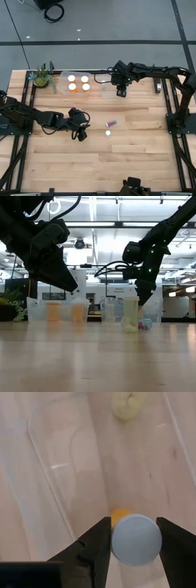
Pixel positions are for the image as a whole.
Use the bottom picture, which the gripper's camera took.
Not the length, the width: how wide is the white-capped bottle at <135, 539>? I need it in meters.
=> 0.026 meters
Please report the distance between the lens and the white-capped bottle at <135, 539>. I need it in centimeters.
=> 9.0 centimeters
